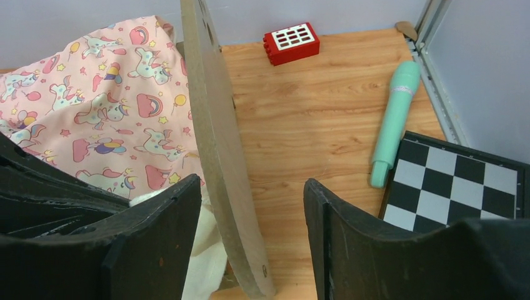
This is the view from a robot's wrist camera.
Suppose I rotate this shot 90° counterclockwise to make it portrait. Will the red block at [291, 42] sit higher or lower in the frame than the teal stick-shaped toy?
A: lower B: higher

A

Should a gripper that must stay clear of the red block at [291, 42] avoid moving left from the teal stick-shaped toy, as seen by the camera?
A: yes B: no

A

